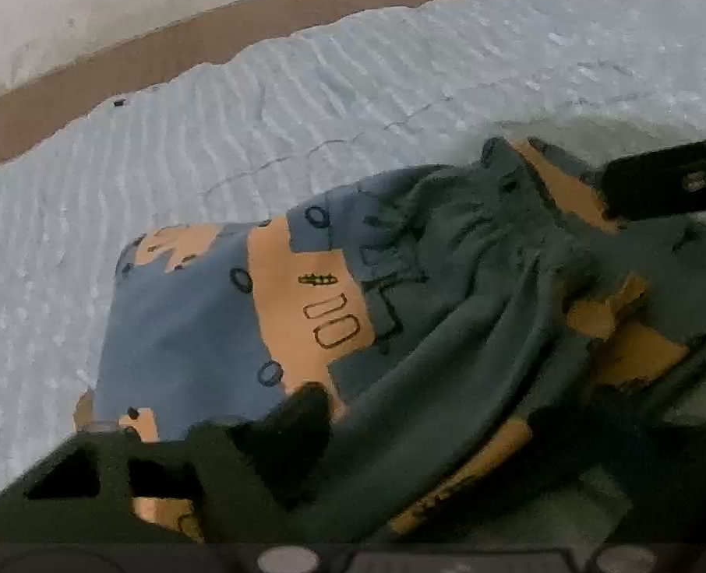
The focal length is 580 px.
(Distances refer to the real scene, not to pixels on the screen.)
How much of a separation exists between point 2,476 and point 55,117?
0.81 m

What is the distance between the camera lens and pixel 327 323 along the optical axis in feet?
0.66

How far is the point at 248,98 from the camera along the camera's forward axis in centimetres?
50.4

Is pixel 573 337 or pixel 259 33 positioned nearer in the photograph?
pixel 573 337

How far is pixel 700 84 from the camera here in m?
0.36

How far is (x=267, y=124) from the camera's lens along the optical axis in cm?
44.8

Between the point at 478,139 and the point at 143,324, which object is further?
the point at 478,139

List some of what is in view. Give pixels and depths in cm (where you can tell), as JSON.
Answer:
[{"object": "pale blue bed sheet", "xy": [219, 120], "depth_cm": 48.2}, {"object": "pants", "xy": [453, 291]}]

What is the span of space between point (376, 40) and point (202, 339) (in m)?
0.42

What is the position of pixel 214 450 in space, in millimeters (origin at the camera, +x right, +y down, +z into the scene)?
(-24, 27, 93)

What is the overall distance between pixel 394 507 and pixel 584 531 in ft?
0.17

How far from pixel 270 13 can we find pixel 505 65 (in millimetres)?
780

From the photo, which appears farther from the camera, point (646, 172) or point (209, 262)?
point (209, 262)

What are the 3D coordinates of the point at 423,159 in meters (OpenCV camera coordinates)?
(0.043, -0.079, 0.351)

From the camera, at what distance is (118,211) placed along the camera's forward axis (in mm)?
398

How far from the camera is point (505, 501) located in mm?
154

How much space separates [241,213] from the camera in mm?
350

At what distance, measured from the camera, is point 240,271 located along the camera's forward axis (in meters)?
0.22
